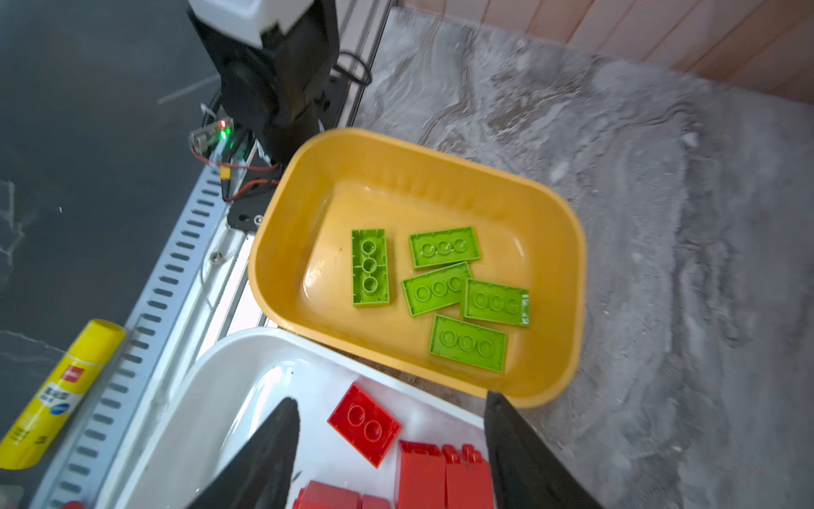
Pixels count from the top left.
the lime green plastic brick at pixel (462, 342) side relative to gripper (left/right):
Right.
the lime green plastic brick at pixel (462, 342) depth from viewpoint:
10 inches.
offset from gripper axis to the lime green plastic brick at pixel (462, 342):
Right by 3 inches and down by 4 inches.
